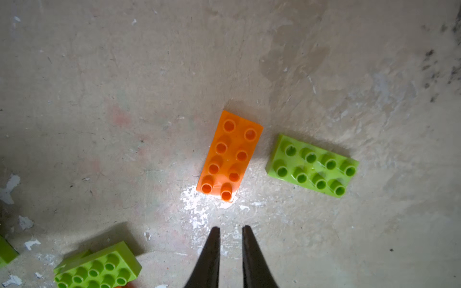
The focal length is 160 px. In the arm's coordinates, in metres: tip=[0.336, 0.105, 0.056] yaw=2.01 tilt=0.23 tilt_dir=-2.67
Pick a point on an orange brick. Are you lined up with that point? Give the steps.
Orange brick: at (229, 155)
Going straight down, the gripper lands at: (230, 202)
Gap right in the picture ~ -0.001 m
Gap up in the picture ~ 0.035 m
Picture right, in the arm's axes = (cos(yaw), sin(yaw)) = (cos(2.01), sin(2.01)) = (-0.425, 0.905)
Picture up, in the arm's axes = (-sin(yaw), cos(yaw)) = (-0.905, -0.425)
Move = gap right * picture right + gap up * picture up = -0.001 * (-0.425, 0.905) + 0.035 * (-0.905, -0.425) = (-0.031, -0.016) m
Target = tip + move = (0.336, 0.105) + (-0.031, -0.016) = (0.305, 0.089) m
Distance to move = sqrt((-0.031)**2 + (-0.016)**2) = 0.035 m
Lined up (within 0.02 m)? 0.035 >= 0.02, so no
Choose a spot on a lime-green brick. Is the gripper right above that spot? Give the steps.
Lime-green brick: at (311, 165)
Going straight down, the gripper lands at: (230, 202)
Gap right in the picture ~ 0.062 m
Gap up in the picture ~ 0.027 m
Picture right, in the arm's axes = (cos(yaw), sin(yaw)) = (cos(2.01), sin(2.01)) = (-0.425, 0.905)
Picture up, in the arm's axes = (-sin(yaw), cos(yaw)) = (-0.905, -0.425)
Move = gap right * picture right + gap up * picture up = 0.062 * (-0.425, 0.905) + 0.027 * (-0.905, -0.425) = (-0.051, 0.045) m
Target = tip + move = (0.336, 0.105) + (-0.051, 0.045) = (0.285, 0.150) m
Distance to move = sqrt((-0.051)**2 + 0.045**2) = 0.068 m
Lined up (within 0.02 m)? 0.068 >= 0.02, so no
